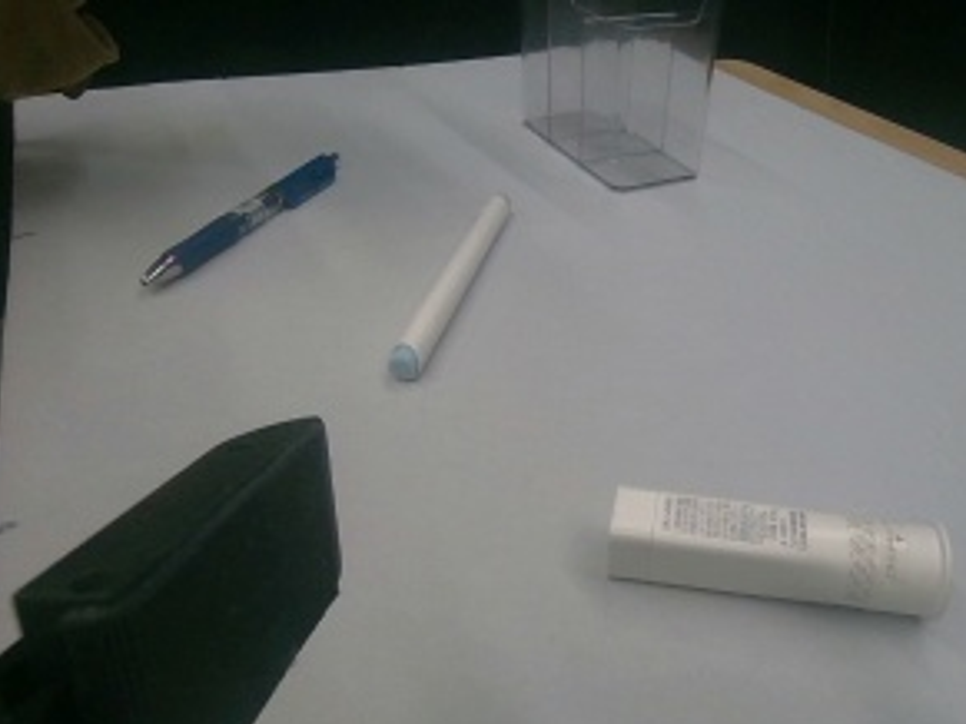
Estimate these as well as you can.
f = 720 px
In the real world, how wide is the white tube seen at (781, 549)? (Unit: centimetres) Approximately 2.4 cm
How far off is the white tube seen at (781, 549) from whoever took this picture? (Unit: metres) Approximately 0.187 m
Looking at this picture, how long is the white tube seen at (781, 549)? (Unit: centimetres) Approximately 8.7 cm
